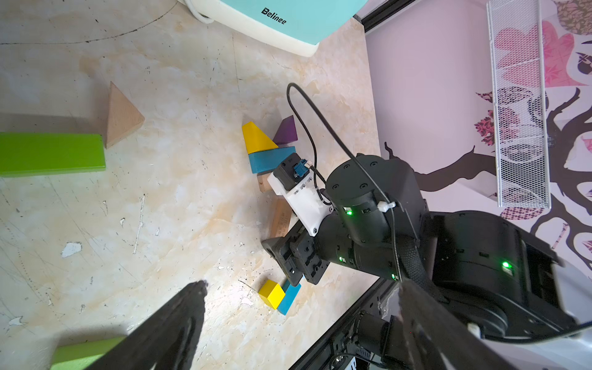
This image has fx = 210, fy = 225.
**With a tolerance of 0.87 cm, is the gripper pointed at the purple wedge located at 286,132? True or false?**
False.

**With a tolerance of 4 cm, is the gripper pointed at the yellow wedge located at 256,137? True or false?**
False.

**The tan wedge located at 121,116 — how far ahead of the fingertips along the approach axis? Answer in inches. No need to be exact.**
About 5 in along the axis.

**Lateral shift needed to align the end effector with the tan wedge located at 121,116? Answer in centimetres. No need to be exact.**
Estimate: 17 cm left.

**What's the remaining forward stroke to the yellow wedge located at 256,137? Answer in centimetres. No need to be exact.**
23 cm in the pointing direction.

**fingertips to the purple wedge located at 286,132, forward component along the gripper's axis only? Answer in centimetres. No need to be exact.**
28 cm more.

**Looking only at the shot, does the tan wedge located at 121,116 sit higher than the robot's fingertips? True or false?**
True.

